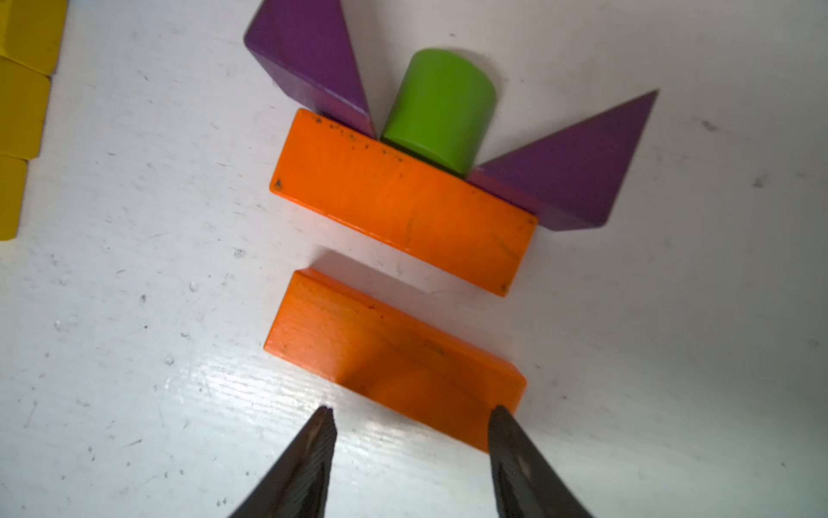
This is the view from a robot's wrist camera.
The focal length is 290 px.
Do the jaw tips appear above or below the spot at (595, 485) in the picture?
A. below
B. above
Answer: B
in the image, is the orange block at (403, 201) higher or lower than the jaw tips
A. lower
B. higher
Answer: B
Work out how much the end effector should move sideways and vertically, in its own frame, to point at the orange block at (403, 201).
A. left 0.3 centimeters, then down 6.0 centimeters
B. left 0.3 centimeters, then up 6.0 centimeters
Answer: B
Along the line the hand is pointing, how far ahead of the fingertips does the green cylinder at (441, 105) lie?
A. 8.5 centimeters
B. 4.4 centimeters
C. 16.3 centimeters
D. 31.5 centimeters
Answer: B
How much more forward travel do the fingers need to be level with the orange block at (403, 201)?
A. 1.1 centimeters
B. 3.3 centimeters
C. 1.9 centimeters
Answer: B
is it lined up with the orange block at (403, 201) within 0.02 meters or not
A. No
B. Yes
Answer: A
